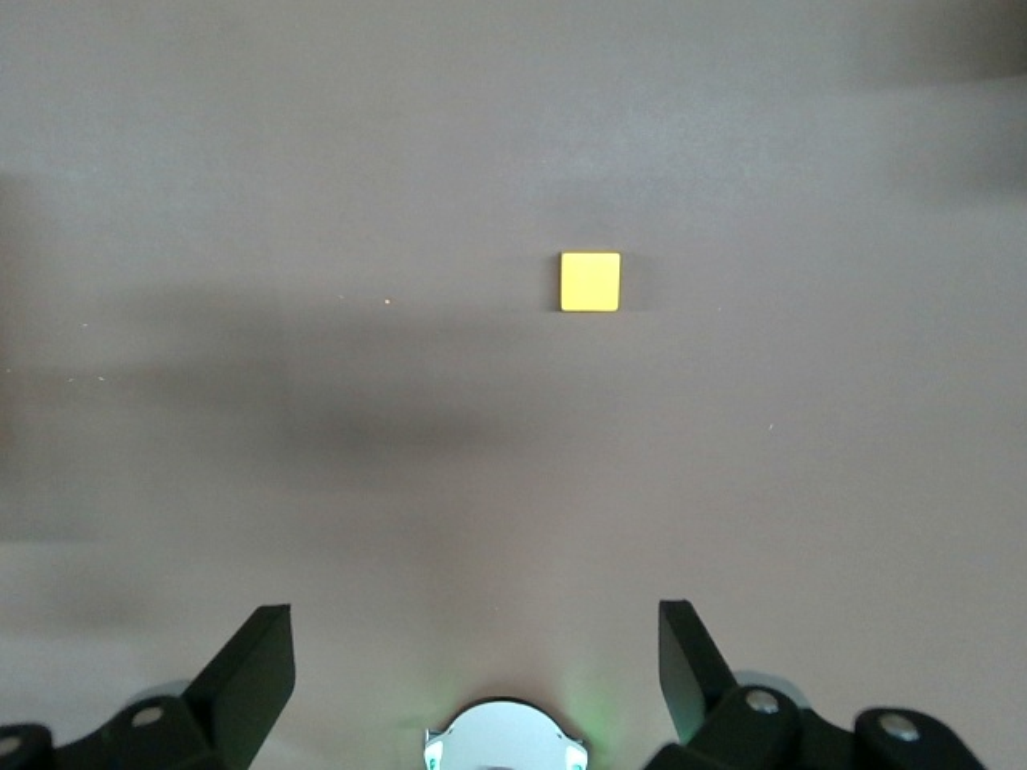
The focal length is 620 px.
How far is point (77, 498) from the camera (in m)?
0.672
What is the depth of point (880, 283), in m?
0.564
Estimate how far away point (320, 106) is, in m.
0.553
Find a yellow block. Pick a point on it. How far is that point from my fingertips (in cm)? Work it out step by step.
Where the fingertips would meet: at (476, 613), depth ≈ 16.4 cm
Yellow block: at (589, 273), depth ≈ 54.1 cm
Ahead = object depth − fingertip depth = 54.1 − 16.4 = 37.7 cm
Right of the fingertips ≈ 7.4 cm
Down from the fingertips ≈ -15.9 cm
Straight-line distance = √(ahead² + right² + down²) = √(37.7² + 7.4² + (-15.9)²) = 41.6 cm
